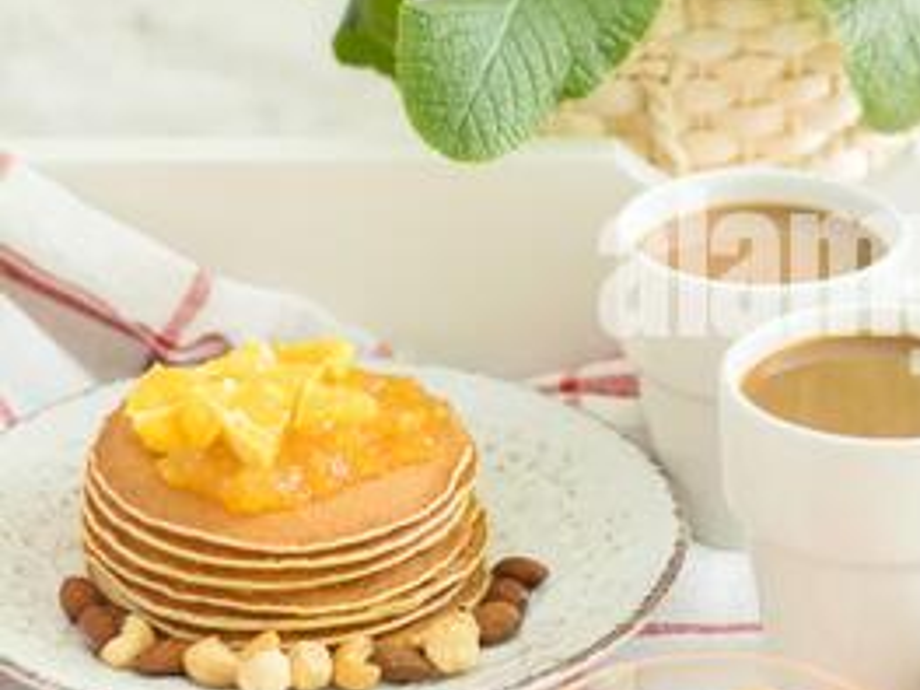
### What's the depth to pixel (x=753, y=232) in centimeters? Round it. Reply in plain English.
Looks like 128 cm.

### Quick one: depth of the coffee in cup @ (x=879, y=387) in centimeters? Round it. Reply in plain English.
It's roughly 118 cm from the lens.

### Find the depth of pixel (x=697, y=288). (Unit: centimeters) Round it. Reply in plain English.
I'd say 122 cm.

